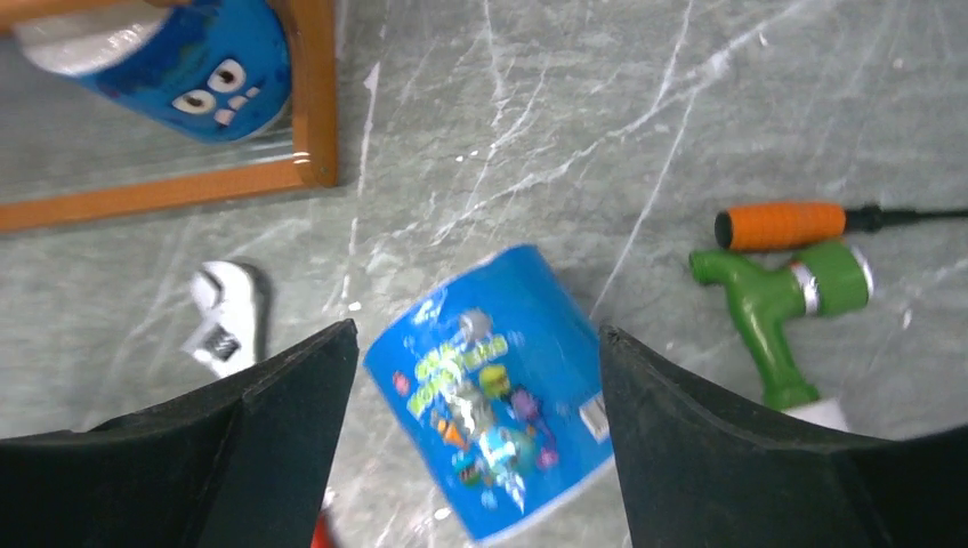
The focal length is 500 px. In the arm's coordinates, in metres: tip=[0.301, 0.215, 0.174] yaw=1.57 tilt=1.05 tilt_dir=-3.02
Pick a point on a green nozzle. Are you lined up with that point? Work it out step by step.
Green nozzle: at (821, 285)
Where the gripper would land if it went straight down: (508, 340)
Gap right in the image ≈ 0.150 m
Gap up in the image ≈ 0.029 m
Image right, in the arm's axes = (cos(yaw), sin(yaw)) = (cos(1.57), sin(1.57)) = (0.001, 1.000)
Image up, in the arm's axes = (-sin(yaw), cos(yaw)) = (-1.000, 0.001)
Move = gap right × image right + gap up × image up = 0.150 × (0.001, 1.000) + 0.029 × (-1.000, 0.001) = (-0.029, 0.150) m
Goal = tip + move = (0.301, 0.215) + (-0.029, 0.150) = (0.272, 0.365) m
Distance to move = √((-0.029)² + 0.150²) = 0.153 m
Lined up (within 0.02 m)? 0.153 ≥ 0.02, so no
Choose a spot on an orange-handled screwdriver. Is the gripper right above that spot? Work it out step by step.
Orange-handled screwdriver: at (774, 225)
Where the gripper would land if it went straight down: (508, 340)
Gap right in the image ≈ 0.133 m
Gap up in the image ≈ 0.064 m
Image right, in the arm's axes = (cos(yaw), sin(yaw)) = (cos(1.57), sin(1.57)) = (0.001, 1.000)
Image up, in the arm's axes = (-sin(yaw), cos(yaw)) = (-1.000, 0.001)
Move = gap right × image right + gap up × image up = 0.133 × (0.001, 1.000) + 0.064 × (-1.000, 0.001) = (-0.064, 0.133) m
Goal = tip + move = (0.301, 0.215) + (-0.064, 0.133) = (0.237, 0.348) m
Distance to move = √((-0.064)² + 0.133²) = 0.148 m
Lined up (within 0.02 m)? 0.148 ≥ 0.02, so no
